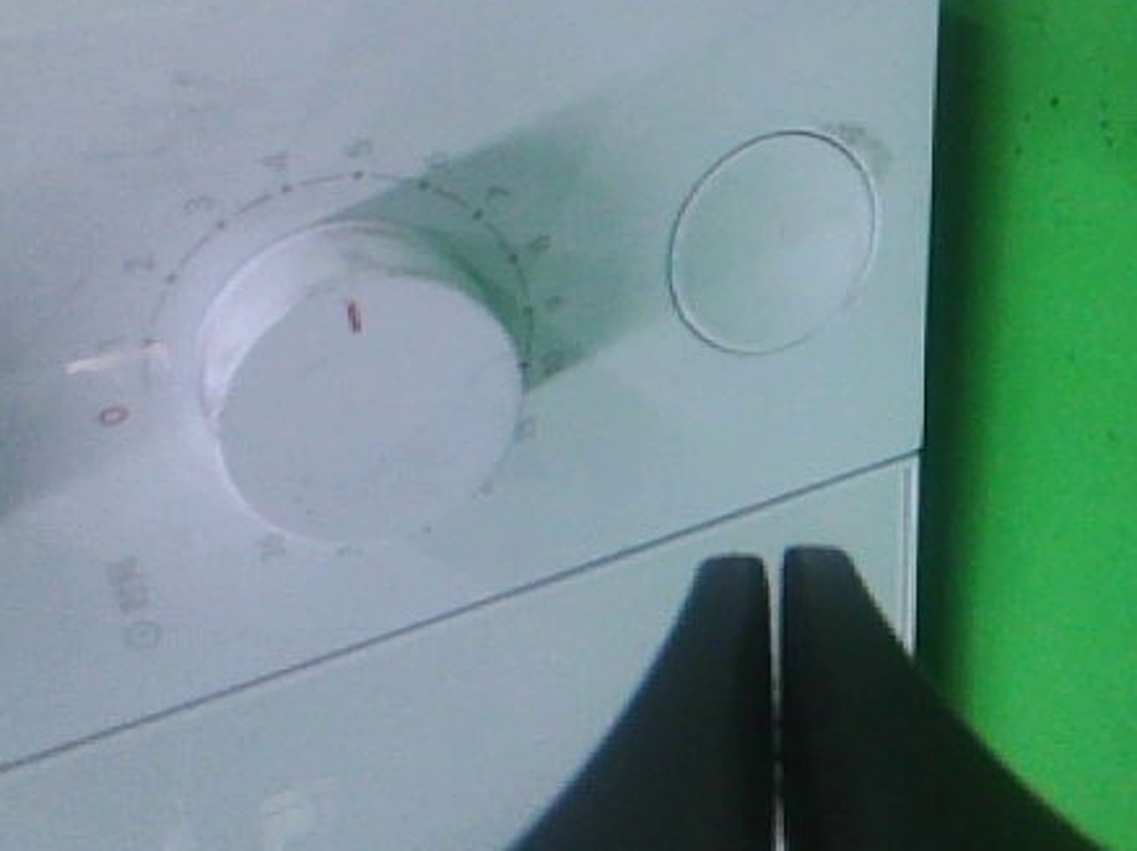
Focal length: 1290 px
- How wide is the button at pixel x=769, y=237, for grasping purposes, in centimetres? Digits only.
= 3.5
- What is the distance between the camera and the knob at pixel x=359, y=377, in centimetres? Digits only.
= 15.4
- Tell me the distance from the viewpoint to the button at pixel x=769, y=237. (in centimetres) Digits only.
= 19.1
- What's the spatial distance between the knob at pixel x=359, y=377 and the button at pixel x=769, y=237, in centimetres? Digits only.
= 6.4
